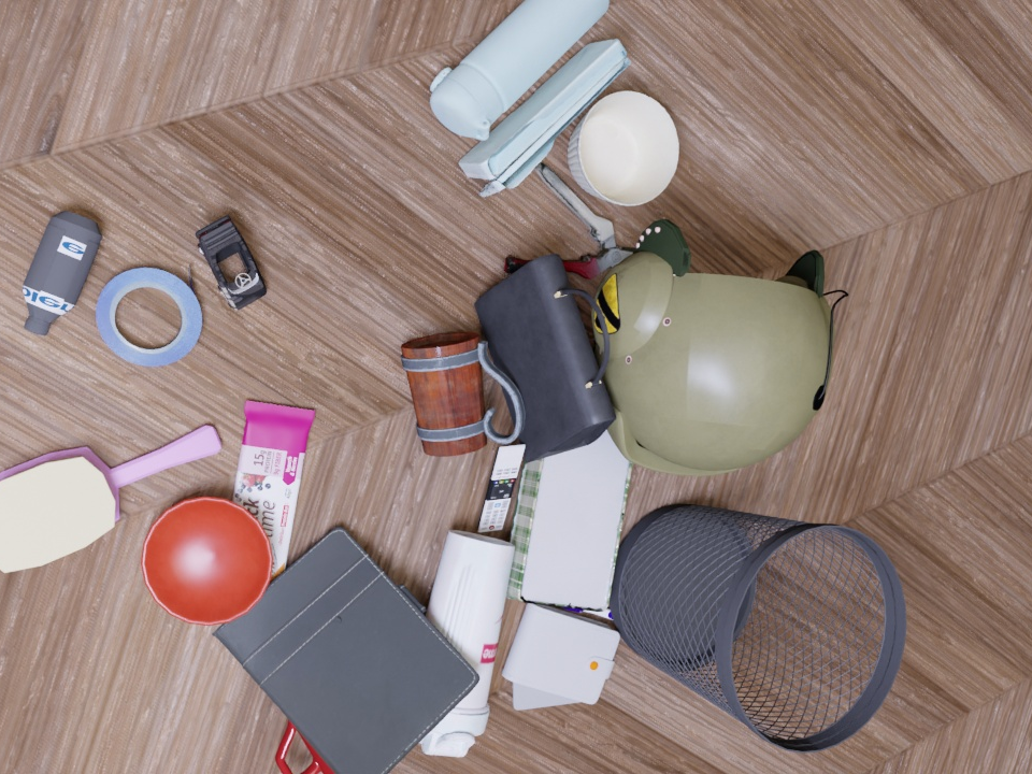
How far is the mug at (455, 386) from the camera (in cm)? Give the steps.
Edges: (446, 333), (472, 452)
Physical span across the line of sight ≈ 12.2 cm
Apparent span = √((472 - 446)² + (452 - 333)²) = 122 px
Focal length ≈ 990 px
Depth = focal length × physical span / apparent span = 990 × 12.2 / 122 = 99.0 cm
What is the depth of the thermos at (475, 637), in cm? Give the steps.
Edges: (477, 534), (444, 756)
Physical span across the line of sight ≈ 23.1 cm
Apparent span = √((477 - 444)² + (756 - 534)²) = 224 px
Depth = focal length × physical span / apparent span = 990 × 23.1 / 224 = 102.1 cm
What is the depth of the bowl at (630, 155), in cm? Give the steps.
Edges: (623, 90), (623, 206)
Physical span across the line of sight ≈ 12.1 cm
Apparent span = 206 - 90 = 116 px
Depth = focal length × physical span / apparent span = 990 × 12.1 / 116 = 103.3 cm
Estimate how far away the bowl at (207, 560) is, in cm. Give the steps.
Edges: (142, 560), (272, 560)
Physical span across the line of sight ≈ 12.4 cm
Apparent span = 272 - 142 = 130 px
Depth = focal length × physical span / apparent span = 990 × 12.4 / 130 = 94.4 cm
